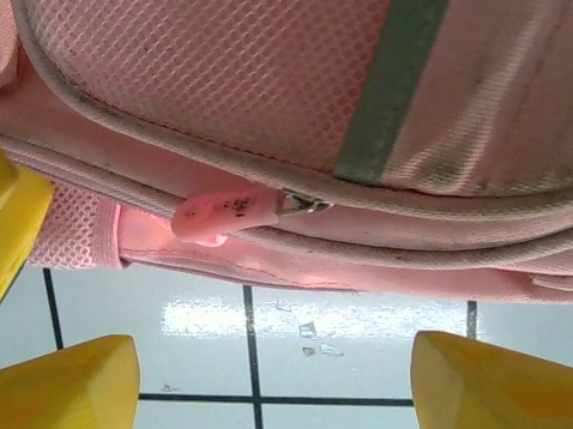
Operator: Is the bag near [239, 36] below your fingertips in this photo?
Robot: no
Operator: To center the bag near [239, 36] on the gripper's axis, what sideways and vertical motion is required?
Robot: 0.3 inches to the left; 2.2 inches up
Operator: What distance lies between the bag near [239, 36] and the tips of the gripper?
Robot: 2.5 inches
